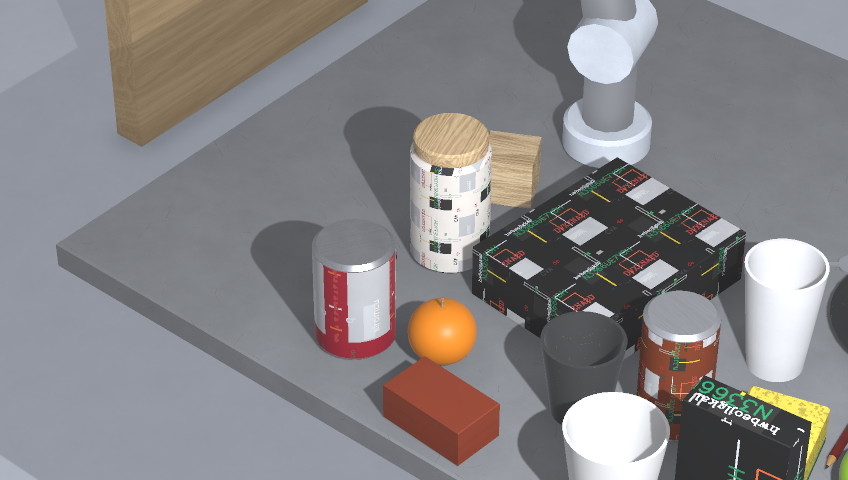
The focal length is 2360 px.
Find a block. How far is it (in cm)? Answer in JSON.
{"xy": [514, 168], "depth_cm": 227.6}
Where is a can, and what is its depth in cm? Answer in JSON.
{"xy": [354, 288], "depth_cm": 207.4}
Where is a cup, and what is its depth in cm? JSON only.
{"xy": [580, 358], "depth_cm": 208.1}
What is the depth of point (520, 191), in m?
2.292
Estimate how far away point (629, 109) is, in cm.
233.6
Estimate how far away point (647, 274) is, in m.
2.136
